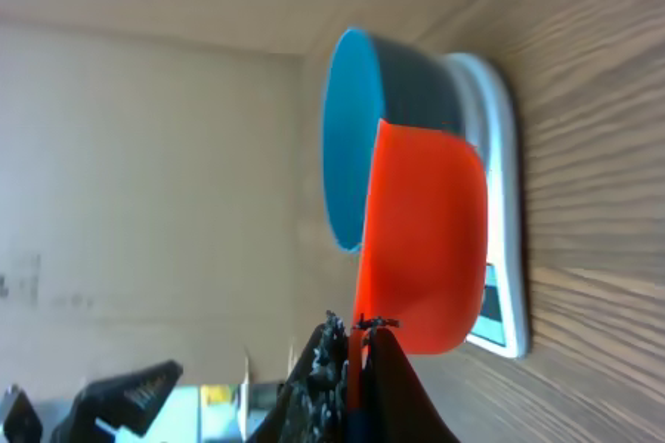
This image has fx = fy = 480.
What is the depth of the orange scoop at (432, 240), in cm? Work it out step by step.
Actual span: about 3.1 cm
Endpoints: (364, 233), (485, 247)
Span in the image = sqrt((485 - 364)^2 + (247 - 233)^2) = 122 px
Distance from the camera = focal length * actual span / span in the image = 480 * 3.1 / 122 = 12.2 cm
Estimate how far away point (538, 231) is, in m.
0.308
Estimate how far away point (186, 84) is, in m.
1.052
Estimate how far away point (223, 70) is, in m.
1.075
